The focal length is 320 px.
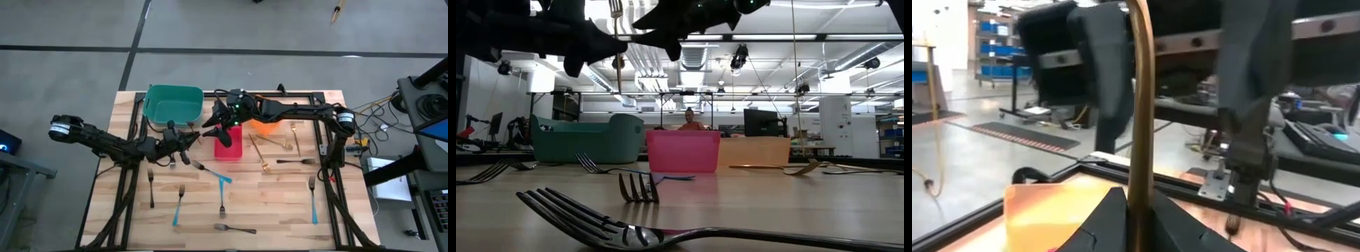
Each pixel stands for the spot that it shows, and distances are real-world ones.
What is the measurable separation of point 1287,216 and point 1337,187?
1.479 ft

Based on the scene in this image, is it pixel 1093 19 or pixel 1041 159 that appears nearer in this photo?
pixel 1093 19

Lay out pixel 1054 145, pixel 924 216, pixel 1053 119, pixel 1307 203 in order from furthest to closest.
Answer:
1. pixel 1053 119
2. pixel 1054 145
3. pixel 924 216
4. pixel 1307 203

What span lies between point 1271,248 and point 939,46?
5.554 m

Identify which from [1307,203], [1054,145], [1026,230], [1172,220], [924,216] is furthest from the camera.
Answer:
[1054,145]

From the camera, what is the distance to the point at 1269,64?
15.4cm

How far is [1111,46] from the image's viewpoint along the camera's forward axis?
0.159m

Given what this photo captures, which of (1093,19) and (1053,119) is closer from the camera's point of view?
(1093,19)

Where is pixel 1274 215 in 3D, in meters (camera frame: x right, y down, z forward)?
(0.262, 0.172, 0.619)

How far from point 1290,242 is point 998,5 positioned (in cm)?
581.9

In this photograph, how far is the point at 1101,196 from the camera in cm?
53.3

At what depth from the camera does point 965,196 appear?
221.6 centimetres

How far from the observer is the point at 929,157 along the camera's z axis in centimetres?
283.2

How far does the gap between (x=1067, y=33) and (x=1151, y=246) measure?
14.2 centimetres

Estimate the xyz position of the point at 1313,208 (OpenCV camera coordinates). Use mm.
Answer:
(368, 174, 685)

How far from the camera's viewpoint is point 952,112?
4563 mm

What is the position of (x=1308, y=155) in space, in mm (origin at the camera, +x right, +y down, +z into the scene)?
(489, 87, 947)

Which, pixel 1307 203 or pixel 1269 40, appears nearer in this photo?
pixel 1269 40

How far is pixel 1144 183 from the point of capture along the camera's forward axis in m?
0.090

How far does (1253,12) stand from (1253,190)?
1.815ft

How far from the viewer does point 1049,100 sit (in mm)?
211

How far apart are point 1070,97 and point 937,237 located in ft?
1.121

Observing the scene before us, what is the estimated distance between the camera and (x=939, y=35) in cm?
472.3
